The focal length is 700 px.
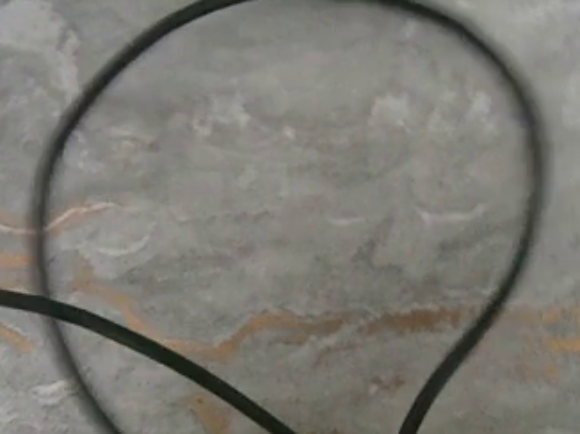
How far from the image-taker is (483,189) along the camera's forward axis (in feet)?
0.298

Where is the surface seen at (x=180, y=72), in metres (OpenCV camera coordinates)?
(-0.014, -0.019, 0.097)

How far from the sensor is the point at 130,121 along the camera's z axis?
97mm

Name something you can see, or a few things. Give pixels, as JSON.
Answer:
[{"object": "black cable", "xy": [292, 2]}]

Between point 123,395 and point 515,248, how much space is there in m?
0.057

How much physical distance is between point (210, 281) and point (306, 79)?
0.098ft

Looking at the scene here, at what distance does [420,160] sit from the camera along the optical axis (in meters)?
0.092

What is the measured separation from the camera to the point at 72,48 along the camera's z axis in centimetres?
9.9

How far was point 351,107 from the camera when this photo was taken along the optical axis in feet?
0.307

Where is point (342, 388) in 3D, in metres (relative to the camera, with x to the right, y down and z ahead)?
(0.007, 0.023, 0.092)

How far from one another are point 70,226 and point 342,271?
0.122 ft

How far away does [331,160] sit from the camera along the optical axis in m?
0.094

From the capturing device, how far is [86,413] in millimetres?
96

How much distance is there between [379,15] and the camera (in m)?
0.094

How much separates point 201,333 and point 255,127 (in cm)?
2.9
